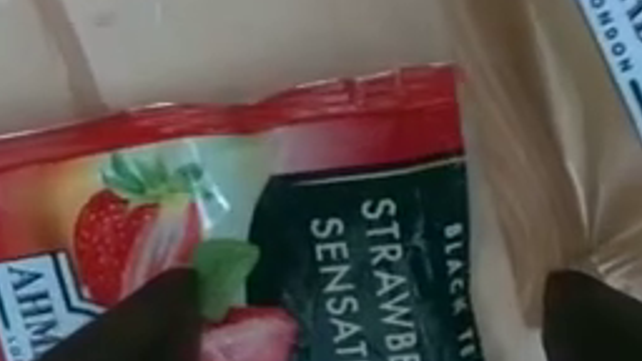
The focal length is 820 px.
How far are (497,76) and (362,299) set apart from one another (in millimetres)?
33

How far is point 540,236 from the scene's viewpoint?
104mm

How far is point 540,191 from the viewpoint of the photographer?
0.101 metres

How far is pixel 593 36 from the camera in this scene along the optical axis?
90mm

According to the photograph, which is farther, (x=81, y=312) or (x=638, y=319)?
(x=81, y=312)

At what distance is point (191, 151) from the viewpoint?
0.101 meters

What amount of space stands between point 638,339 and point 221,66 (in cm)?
5.5

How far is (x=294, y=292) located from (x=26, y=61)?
0.146ft

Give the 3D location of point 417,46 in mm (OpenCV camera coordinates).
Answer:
(11, -16, 95)

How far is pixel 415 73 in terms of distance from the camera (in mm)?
96

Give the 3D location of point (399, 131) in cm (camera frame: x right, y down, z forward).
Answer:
(0.9, -0.6, 9.8)

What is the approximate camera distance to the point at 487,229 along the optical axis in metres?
0.104

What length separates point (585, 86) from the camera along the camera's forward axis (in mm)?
93

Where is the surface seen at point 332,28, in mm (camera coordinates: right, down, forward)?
(1, -18, 95)

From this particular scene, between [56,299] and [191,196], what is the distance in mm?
24

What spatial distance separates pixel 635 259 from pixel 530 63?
0.095ft

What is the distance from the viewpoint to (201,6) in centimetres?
9.5

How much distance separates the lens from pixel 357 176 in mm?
101
